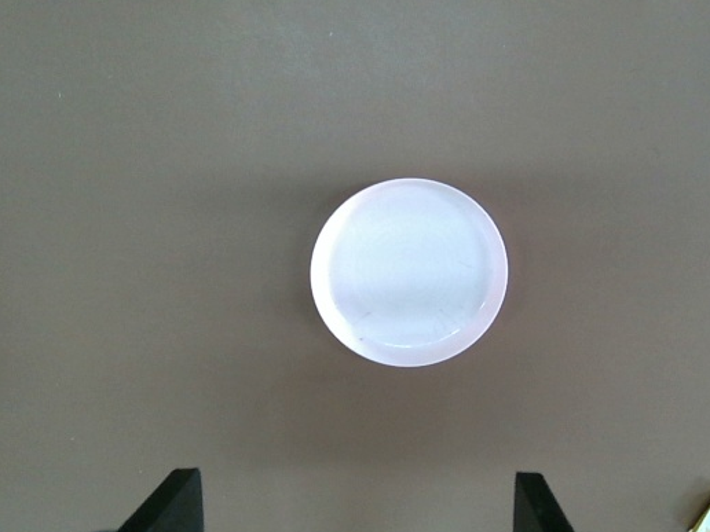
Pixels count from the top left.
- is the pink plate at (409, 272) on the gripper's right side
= Yes
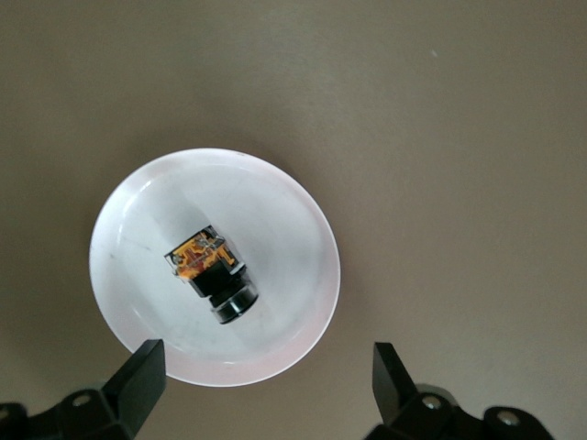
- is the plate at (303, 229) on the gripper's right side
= Yes
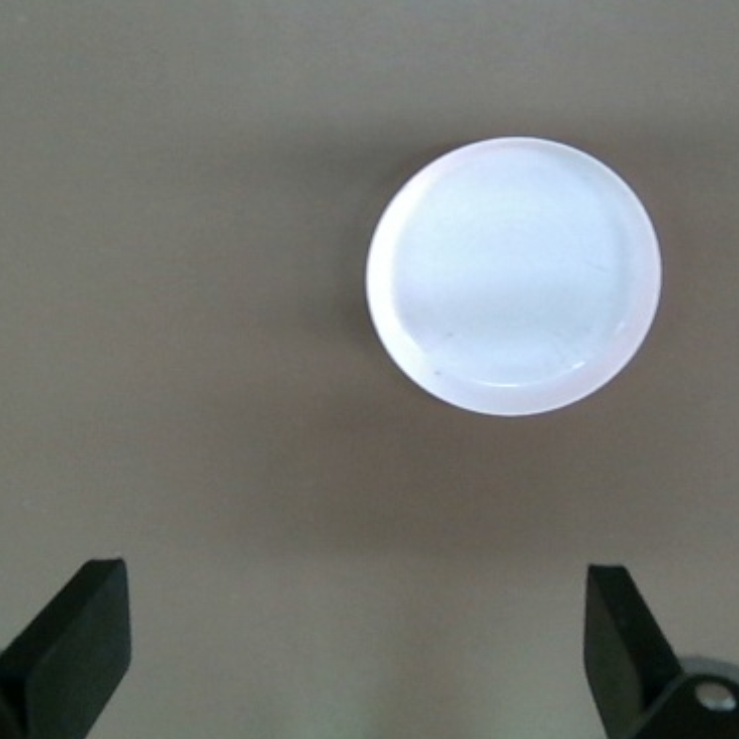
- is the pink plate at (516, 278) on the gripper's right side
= Yes
